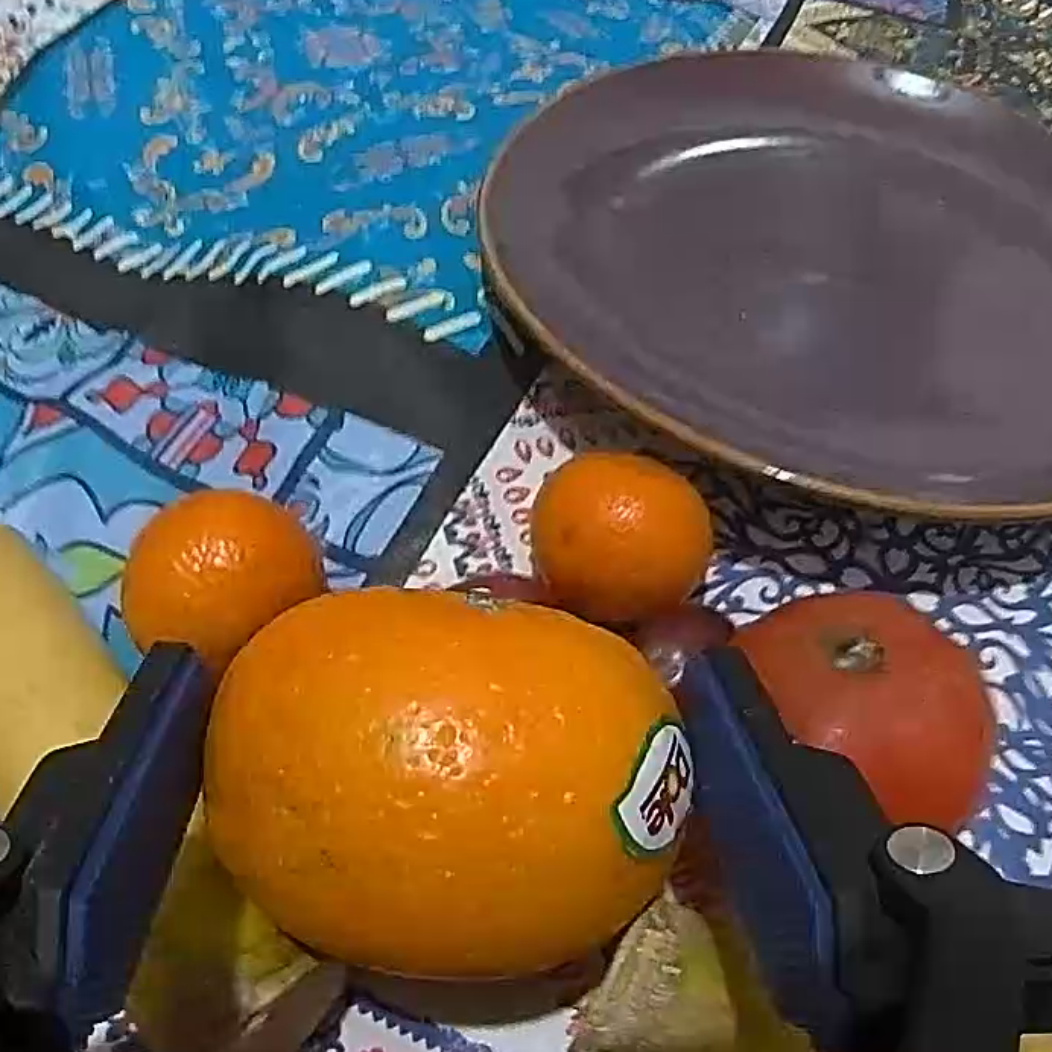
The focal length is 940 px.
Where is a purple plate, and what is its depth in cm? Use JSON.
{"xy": [849, 283], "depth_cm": 22.2}
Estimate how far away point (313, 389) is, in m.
0.216
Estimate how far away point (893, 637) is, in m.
0.122
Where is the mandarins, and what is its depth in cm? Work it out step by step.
Location: (621, 534)
Edges: (534, 504), (706, 576)
Apparent size = sqrt((706 - 534)^2 + (576 - 504)^2) = 186 px
True size: about 3.4 cm
Depth = focal length * true size / apparent size = 940 * 3.4 / 186 = 17.2 cm
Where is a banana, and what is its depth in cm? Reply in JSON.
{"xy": [12, 663], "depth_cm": 14.3}
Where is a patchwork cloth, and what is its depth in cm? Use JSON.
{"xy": [316, 116], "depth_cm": 29.6}
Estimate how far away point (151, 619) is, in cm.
15.4
